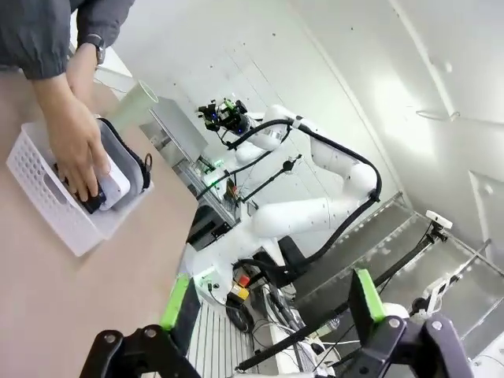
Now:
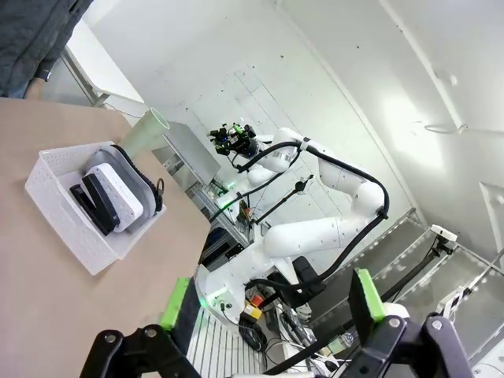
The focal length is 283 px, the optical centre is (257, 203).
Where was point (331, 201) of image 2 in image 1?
[318, 182]
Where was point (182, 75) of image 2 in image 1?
[171, 50]
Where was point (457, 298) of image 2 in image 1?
[444, 285]
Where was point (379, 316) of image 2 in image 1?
on the gripper
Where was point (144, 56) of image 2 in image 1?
[134, 31]
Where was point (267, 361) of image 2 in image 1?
[254, 342]
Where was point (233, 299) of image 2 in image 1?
[220, 279]
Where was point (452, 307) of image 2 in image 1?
[438, 294]
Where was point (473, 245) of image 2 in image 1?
[459, 232]
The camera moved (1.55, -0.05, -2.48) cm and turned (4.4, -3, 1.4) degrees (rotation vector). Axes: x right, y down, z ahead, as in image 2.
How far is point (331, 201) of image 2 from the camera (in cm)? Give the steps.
In image 1: (318, 182)
Lens distortion: small
Corrected for the turn = (318, 182) rotated by (-4.4, 3, -1.4) degrees = (333, 202)
Shift in x = 333 - 331 = 2 px, too small to triangulate
Estimated depth ≈ 373.4 cm
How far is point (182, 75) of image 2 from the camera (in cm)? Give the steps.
In image 1: (171, 50)
Lens distortion: too large to triangulate
Estimated depth ≈ 349.7 cm
